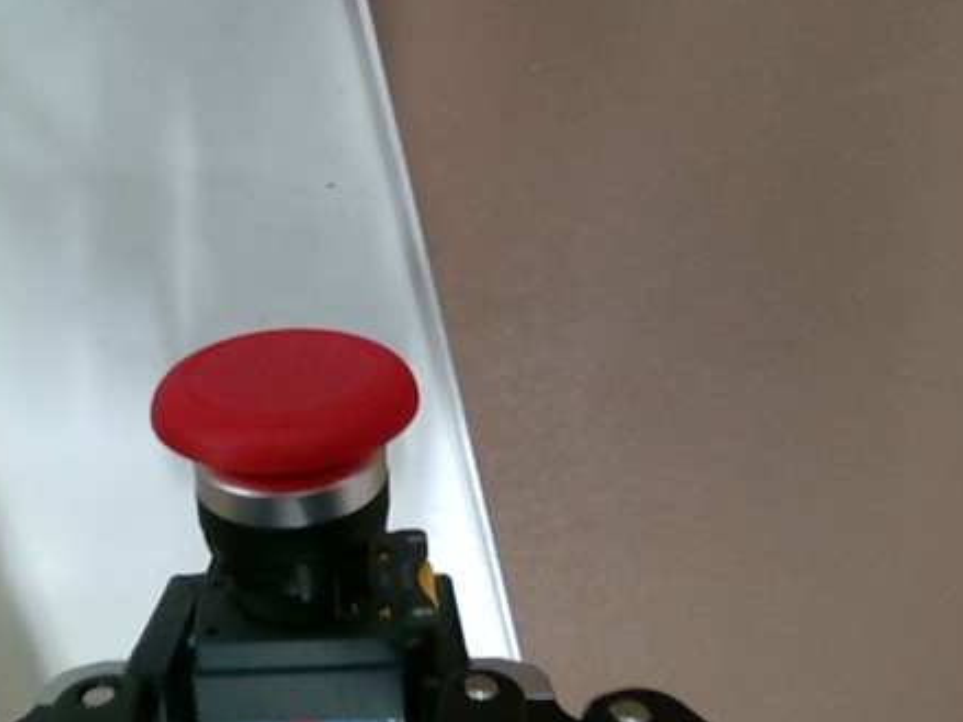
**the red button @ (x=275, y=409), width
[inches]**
1.5 inches

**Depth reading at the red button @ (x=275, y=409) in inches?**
4.8 inches

